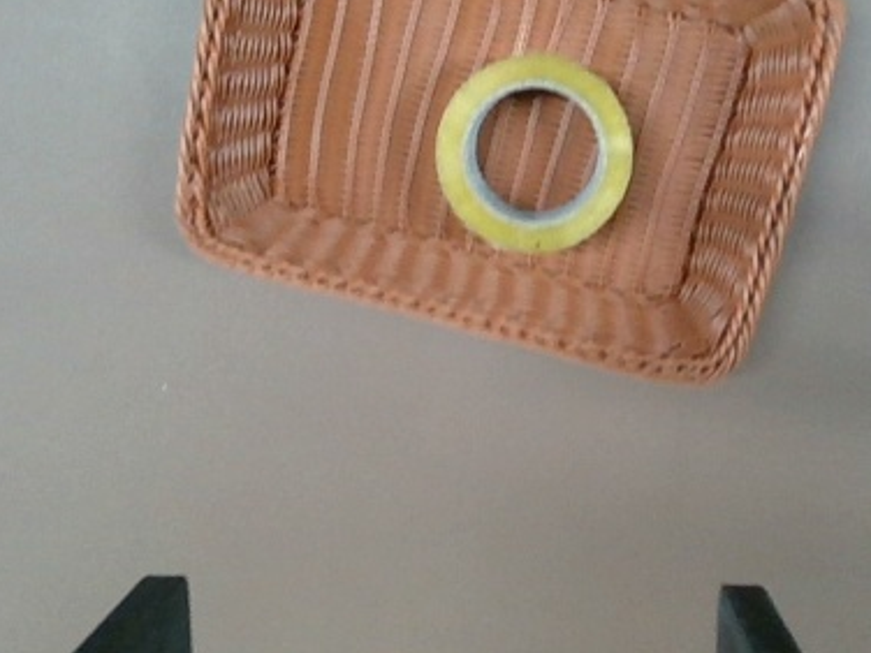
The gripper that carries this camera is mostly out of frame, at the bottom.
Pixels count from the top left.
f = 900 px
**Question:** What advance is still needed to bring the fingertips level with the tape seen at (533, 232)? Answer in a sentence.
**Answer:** In the pointing direction, the distance still to close between the jaws and the tape seen at (533, 232) is 38.3 cm.

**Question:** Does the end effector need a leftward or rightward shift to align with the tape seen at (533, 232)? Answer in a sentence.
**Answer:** Relative to the gripper, the tape seen at (533, 232) is on the right.

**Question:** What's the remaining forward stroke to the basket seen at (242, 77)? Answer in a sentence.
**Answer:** The forward distance from the fingertips along the approach axis to the basket seen at (242, 77) is 38.0 cm.

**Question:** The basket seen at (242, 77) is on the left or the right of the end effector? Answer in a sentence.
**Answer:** To bring the tool in line with the basket seen at (242, 77), nudge it left.

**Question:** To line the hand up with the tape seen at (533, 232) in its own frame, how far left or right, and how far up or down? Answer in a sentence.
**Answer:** To center the tape seen at (533, 232) on the tool axis, the gripper moves 2.3 cm to the right and 6.6 cm up.

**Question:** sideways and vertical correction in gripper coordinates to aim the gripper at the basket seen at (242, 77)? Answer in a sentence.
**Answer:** To line the gripper up with the basket seen at (242, 77) in its own frame, it should move 15.0 cm to the left and 15.8 cm up.

